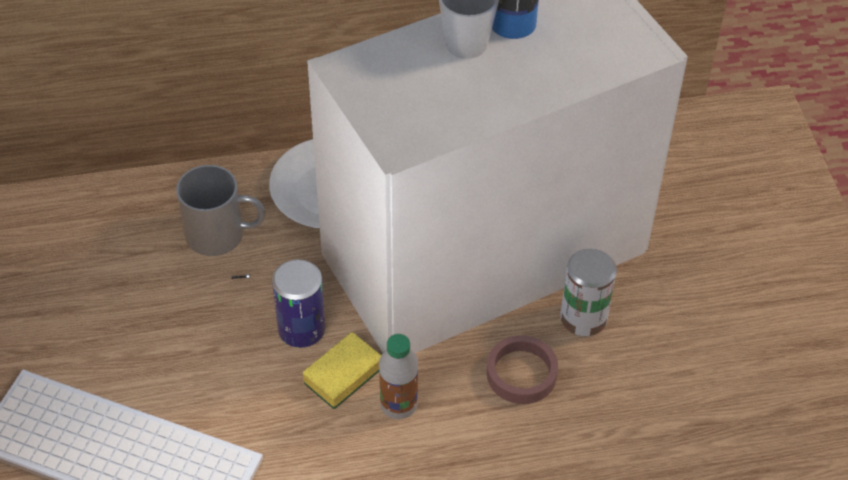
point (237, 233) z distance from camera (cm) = 213
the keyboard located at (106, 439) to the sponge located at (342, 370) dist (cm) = 32
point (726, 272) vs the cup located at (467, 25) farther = point (726, 272)
